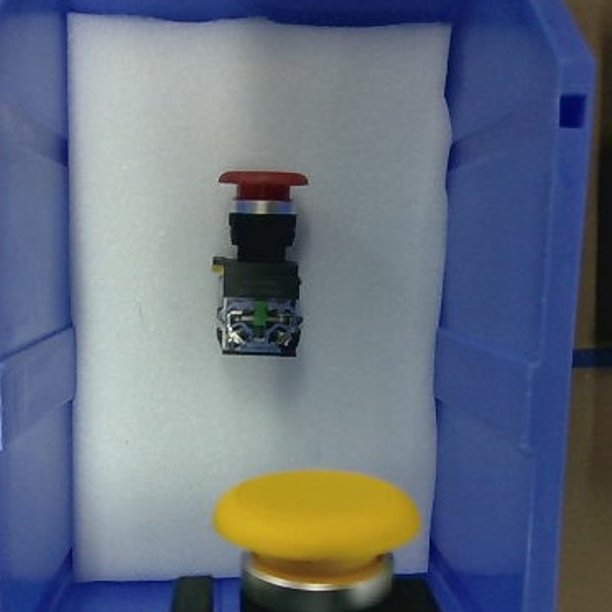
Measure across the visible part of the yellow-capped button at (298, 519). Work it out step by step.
True size ≈ 4.1 cm
Edges: (214, 519), (420, 519)
Size in pixels = 420 - 214 = 206 px
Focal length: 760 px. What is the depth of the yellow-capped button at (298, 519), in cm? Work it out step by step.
Depth = focal length · true size / size in pixels = 760 · 4.1 / 206 = 15.1 cm
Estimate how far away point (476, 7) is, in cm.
31.0
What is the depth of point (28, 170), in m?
0.290
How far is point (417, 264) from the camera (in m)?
0.349
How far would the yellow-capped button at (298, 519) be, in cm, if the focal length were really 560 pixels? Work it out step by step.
Depth = focal length · true size / size in pixels = 560 · 4.1 / 206 = 11.1 cm
